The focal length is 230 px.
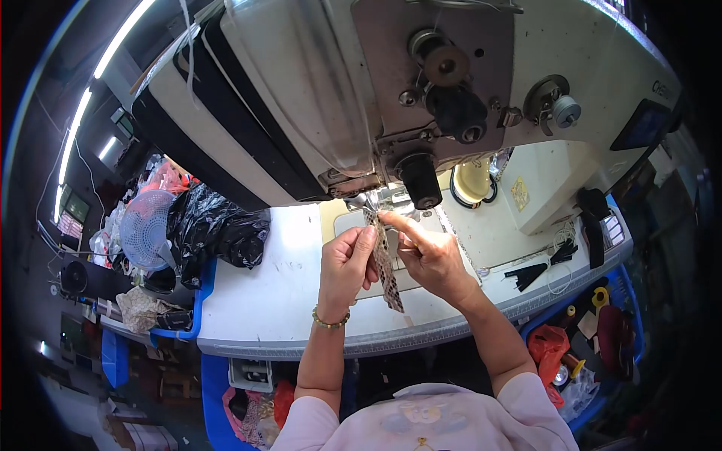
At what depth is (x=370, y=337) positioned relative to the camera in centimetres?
37.8

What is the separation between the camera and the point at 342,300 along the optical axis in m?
0.247

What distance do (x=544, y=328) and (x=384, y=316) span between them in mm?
439

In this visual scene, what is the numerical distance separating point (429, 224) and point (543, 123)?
337 mm

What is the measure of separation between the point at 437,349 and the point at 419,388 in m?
0.203

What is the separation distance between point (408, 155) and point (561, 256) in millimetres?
434

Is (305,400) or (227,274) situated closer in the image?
(305,400)

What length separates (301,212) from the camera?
1.824 feet

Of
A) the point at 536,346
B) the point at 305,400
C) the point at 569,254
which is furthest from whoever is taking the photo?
the point at 536,346

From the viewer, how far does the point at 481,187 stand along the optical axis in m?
0.176

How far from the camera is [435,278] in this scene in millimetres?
239

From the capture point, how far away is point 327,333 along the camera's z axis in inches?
10.67

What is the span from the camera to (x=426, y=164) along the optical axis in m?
0.127

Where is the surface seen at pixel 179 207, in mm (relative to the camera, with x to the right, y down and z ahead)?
(-550, -62, 547)

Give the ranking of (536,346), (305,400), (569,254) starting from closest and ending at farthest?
(305,400) → (569,254) → (536,346)

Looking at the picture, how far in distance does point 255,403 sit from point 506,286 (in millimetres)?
922

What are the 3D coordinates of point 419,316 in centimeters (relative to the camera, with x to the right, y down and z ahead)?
(10.4, 15.4, 37.3)

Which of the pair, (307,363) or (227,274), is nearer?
(307,363)

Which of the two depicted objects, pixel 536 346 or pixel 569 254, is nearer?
pixel 569 254

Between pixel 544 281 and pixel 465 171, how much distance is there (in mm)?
329

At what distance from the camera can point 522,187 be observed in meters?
0.327

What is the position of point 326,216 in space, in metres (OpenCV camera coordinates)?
(-0.071, -0.023, 0.491)

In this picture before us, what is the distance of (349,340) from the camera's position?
0.384 meters
